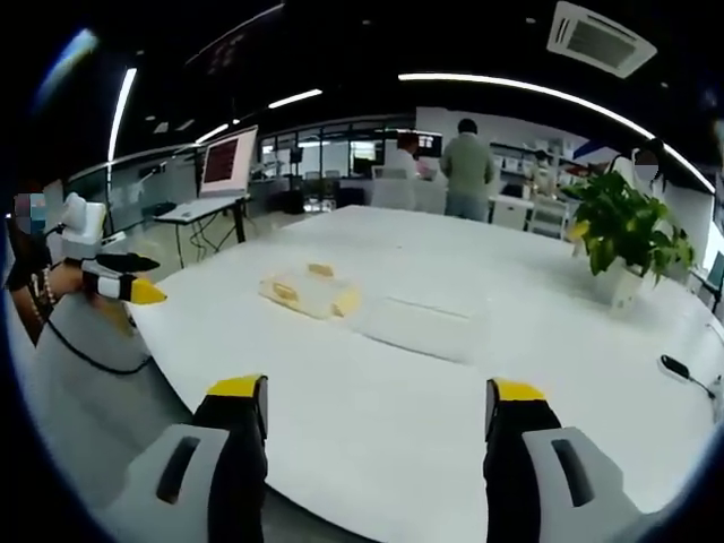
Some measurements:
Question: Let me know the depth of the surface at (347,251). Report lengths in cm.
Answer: The depth is 63.8cm.

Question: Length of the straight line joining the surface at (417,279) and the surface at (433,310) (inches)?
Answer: It's about 4.5in.

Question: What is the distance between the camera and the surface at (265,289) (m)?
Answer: That's 0.439m.

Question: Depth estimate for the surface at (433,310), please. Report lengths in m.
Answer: 0.391m, roughly.

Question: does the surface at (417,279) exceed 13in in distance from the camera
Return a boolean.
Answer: True

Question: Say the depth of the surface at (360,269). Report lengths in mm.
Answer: The depth is 533mm.

